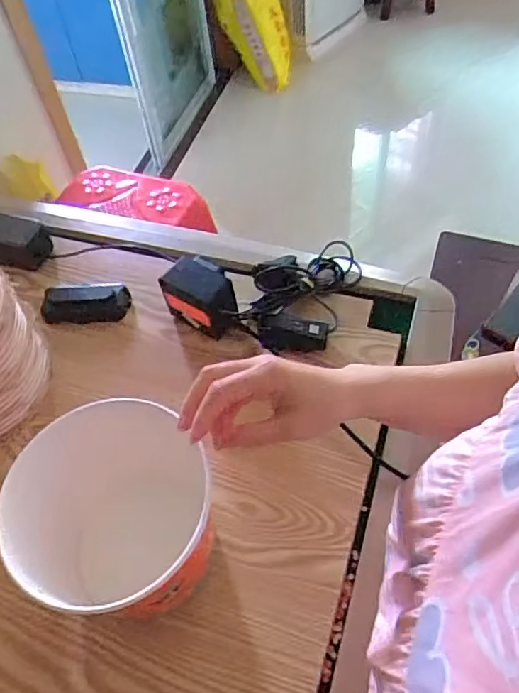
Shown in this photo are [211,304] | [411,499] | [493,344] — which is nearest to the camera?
[411,499]

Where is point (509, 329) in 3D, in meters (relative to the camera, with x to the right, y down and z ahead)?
(0.477, -0.033, 1.061)

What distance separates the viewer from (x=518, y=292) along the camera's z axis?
3.585 feet

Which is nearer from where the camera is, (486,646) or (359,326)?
(486,646)

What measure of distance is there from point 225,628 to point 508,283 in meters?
0.92

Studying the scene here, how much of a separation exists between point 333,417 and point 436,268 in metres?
0.83

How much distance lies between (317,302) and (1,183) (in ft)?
2.88

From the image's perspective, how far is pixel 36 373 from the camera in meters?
0.62

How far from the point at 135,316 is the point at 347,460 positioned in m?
0.32

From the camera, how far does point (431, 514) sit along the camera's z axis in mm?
371

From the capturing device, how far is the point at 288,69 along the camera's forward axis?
2288 millimetres

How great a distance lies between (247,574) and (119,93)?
2426mm

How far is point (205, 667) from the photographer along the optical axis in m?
0.47

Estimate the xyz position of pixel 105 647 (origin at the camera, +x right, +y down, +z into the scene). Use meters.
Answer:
(-0.132, 0.258, 0.477)

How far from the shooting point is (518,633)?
26.3 centimetres

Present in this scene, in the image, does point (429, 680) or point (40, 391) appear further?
point (40, 391)

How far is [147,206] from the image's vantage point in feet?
3.65

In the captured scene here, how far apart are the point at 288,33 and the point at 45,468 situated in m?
2.23

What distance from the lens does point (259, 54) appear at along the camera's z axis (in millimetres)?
2153

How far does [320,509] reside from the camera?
54.0 centimetres

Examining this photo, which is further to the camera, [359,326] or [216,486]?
[359,326]

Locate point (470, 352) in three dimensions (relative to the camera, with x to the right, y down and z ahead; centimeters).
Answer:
(38.9, 1.1, 102.6)

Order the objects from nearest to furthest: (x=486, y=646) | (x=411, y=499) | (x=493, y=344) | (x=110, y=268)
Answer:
(x=486, y=646), (x=411, y=499), (x=110, y=268), (x=493, y=344)
